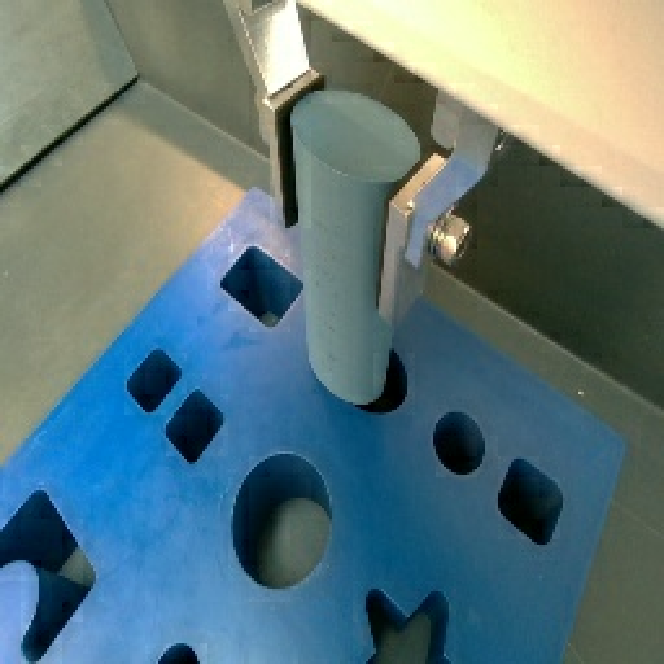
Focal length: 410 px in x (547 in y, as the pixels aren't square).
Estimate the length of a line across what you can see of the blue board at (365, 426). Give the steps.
Physical size ≈ 27.4 cm
Edges: (40, 426), (605, 426)
Size in the image = 605 - 40 = 565 px
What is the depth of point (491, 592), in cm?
15.8
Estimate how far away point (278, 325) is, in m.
0.220
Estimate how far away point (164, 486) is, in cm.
18.7
